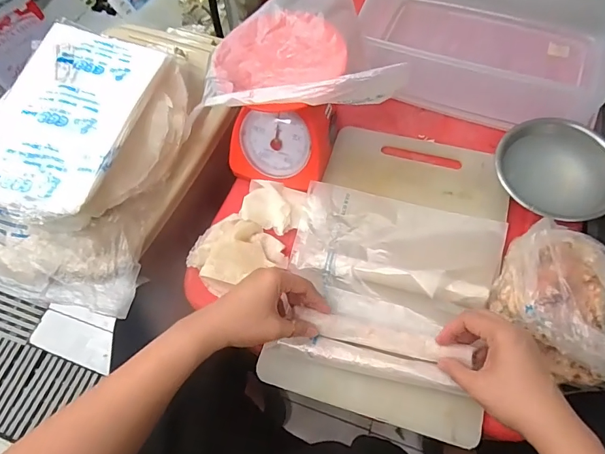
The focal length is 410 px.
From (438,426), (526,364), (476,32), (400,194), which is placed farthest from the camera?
(476,32)

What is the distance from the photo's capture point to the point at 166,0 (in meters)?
1.04

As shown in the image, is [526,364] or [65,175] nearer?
[526,364]

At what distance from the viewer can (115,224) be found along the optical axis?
0.57 m

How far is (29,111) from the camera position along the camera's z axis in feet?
1.78

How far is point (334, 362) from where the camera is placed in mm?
474

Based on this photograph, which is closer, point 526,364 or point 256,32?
point 526,364

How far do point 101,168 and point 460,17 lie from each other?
25.89 inches

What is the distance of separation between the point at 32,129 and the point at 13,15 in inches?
38.31

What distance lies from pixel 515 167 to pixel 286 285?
363 mm

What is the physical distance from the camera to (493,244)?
0.50 meters

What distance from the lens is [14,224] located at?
1.558ft

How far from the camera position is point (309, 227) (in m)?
0.54

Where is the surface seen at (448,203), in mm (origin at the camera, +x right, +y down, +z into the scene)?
(207, -33, 582)

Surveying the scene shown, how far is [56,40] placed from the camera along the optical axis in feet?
1.94

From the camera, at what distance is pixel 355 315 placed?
51.0cm

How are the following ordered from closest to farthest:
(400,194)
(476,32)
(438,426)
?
(438,426) < (400,194) < (476,32)

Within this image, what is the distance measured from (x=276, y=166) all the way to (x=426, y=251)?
0.823ft

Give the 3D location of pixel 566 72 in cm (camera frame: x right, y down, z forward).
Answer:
(43.7, -25.6, 67.7)

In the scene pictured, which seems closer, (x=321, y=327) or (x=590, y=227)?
(x=321, y=327)

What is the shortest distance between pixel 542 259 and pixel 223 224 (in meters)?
0.40

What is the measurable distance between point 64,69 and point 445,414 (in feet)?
2.15

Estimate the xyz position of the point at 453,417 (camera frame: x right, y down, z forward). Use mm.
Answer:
(169, 212, 462)
